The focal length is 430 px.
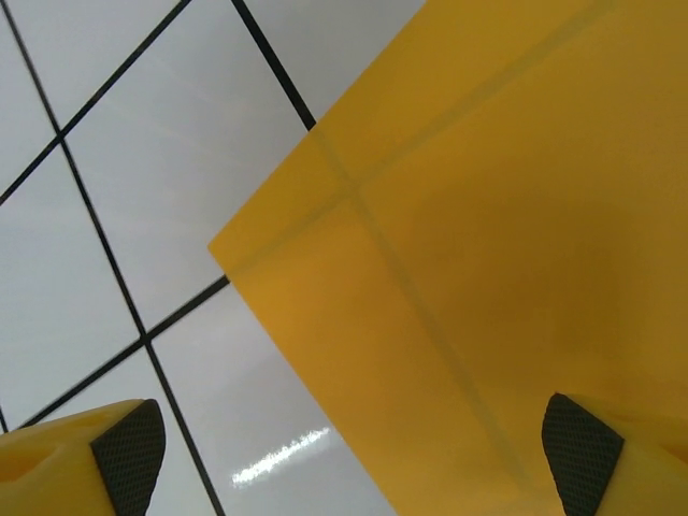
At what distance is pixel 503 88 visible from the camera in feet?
0.375

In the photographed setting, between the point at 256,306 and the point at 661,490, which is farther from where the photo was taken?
the point at 256,306

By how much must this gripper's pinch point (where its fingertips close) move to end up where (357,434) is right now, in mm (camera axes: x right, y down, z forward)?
(2, 18, 36)

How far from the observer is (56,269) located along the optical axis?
7.23 inches

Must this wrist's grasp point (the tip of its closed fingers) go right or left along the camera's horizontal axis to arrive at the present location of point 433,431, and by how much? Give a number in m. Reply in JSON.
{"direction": "right", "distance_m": 0.024}

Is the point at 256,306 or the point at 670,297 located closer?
the point at 670,297

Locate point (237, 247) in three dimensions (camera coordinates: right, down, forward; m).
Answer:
(-0.037, -0.005, 0.147)

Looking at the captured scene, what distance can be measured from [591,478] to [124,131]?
0.612ft

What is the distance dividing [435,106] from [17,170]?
19.2 centimetres

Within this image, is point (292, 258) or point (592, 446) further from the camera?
point (292, 258)

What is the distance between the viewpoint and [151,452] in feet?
0.293

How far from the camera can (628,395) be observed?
10.2 cm

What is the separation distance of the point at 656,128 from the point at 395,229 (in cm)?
6.8

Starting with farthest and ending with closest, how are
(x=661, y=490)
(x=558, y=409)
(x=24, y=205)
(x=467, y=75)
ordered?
(x=24, y=205) > (x=467, y=75) > (x=558, y=409) > (x=661, y=490)

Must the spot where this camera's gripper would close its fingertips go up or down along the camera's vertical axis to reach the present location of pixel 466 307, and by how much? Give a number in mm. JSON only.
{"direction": "up", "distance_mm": 22}

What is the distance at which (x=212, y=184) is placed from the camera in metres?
0.152

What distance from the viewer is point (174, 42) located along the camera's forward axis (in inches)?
6.28

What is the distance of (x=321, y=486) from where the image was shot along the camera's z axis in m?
0.133

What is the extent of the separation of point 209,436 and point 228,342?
35 mm

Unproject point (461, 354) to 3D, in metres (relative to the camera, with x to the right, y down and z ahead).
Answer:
(0.033, 0.025, 0.117)

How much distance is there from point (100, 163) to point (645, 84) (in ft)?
0.617

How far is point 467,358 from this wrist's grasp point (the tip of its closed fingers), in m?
0.041

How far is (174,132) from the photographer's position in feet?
0.521

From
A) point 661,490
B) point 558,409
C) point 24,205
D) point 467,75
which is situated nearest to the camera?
point 661,490

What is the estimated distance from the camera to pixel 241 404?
145 mm

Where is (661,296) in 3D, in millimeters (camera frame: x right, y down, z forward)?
(76, 8, 100)

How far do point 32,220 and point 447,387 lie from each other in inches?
7.57
